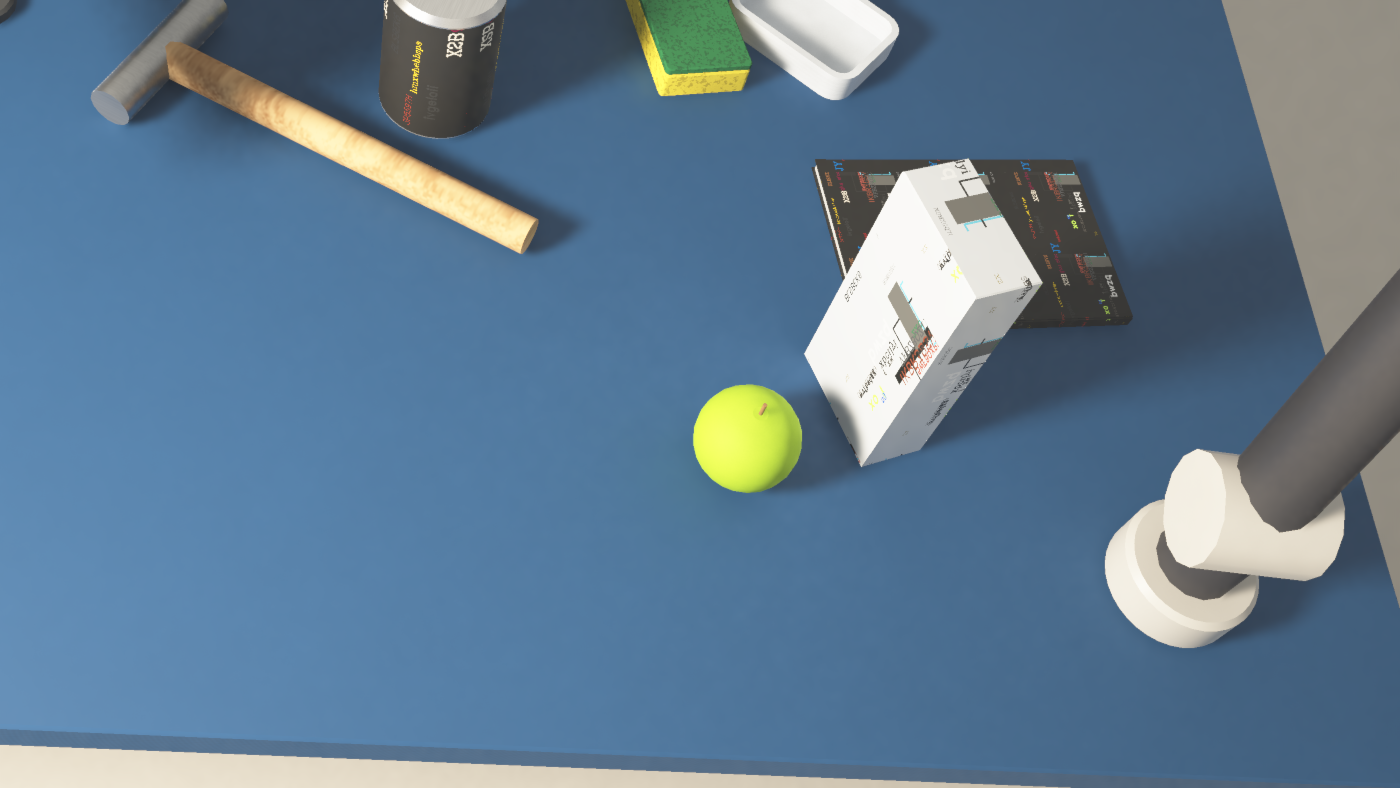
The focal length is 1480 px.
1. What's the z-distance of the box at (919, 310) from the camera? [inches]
32.2 inches
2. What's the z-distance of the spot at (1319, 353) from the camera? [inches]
41.8 inches
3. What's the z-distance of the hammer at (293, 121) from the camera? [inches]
36.7 inches
